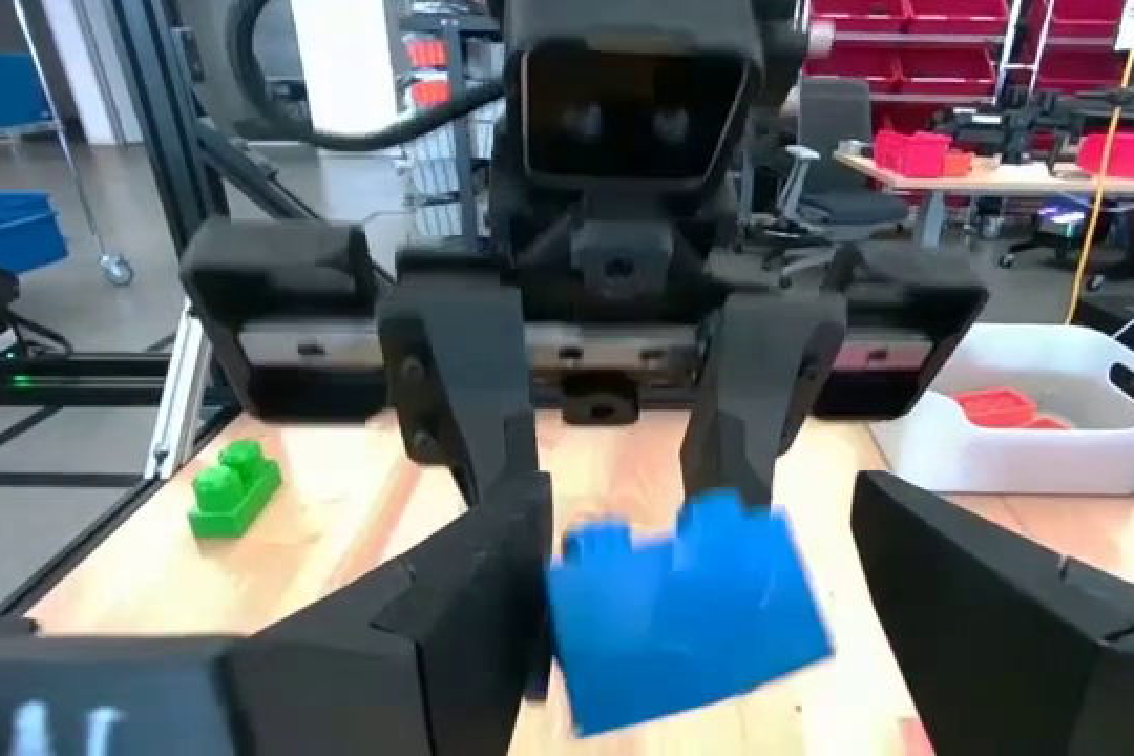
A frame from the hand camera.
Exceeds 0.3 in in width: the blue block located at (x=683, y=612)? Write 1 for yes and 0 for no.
1
